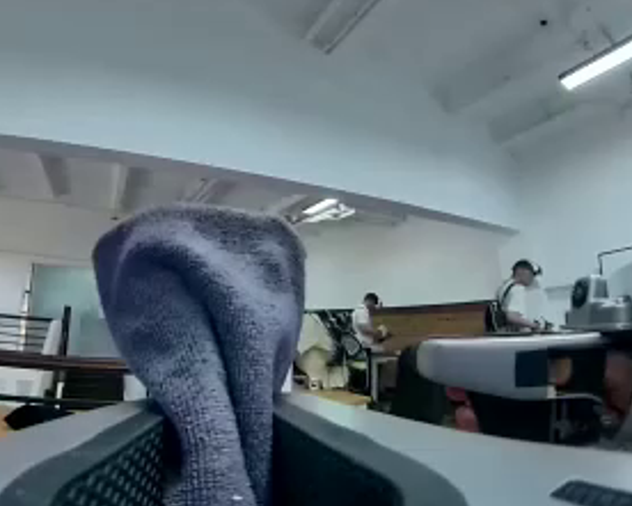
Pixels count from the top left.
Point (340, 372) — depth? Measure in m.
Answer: 2.56 m
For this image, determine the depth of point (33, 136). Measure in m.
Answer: 1.35 m
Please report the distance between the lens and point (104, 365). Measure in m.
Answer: 1.46 m
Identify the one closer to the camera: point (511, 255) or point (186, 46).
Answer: point (186, 46)
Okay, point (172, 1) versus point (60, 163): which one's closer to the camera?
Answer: point (172, 1)
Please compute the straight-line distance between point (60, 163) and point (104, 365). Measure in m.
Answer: 4.61 m
